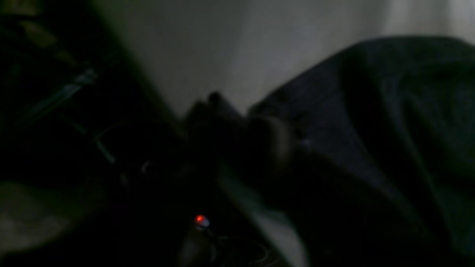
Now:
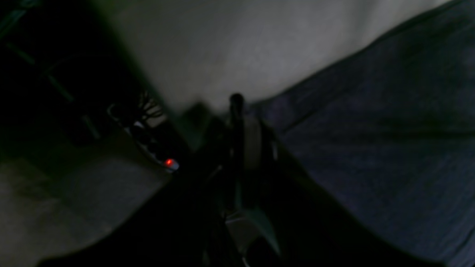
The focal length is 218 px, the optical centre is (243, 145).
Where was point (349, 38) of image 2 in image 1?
[360, 40]
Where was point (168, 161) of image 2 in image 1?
[198, 218]
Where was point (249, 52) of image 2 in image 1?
[255, 58]
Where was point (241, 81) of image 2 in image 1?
[249, 86]
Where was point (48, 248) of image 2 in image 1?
out of view
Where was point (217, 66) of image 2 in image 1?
[223, 72]
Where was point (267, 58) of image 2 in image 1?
[275, 62]
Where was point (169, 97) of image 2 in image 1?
[175, 102]
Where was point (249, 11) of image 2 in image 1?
[251, 22]
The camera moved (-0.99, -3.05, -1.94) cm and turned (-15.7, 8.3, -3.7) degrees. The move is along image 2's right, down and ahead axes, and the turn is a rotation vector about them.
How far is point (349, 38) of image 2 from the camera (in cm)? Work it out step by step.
Same point in image 1: (360, 40)
Lens distortion: small
With the camera's turn undone = (360, 40) rotated by (15.7, -8.3, 3.7) degrees = (348, -27)
Disparity in y = -27 − 38 = -65 px
Pixels from centre = -27 − 145 = -172 px
Depth = (focal length × move down − pixels from centre × move ahead) ÷ disparity = (218 × (-3.05) − (-172) × (-1.94)) ÷ (-65) = (-664.9 − 333.68) ÷ (-65) = -998.58 ÷ (-65) = 15.4 cm
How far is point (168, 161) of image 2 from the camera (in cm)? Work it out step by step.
Same point in image 1: (198, 218)
Lens distortion: small
With the camera's turn undone = (198, 218) rotated by (15.7, -8.3, 3.7) degrees = (164, 153)
Disparity in y = 153 − 161 = -8 px, too small to triangulate
Depth by eye ≈ 81.6 cm
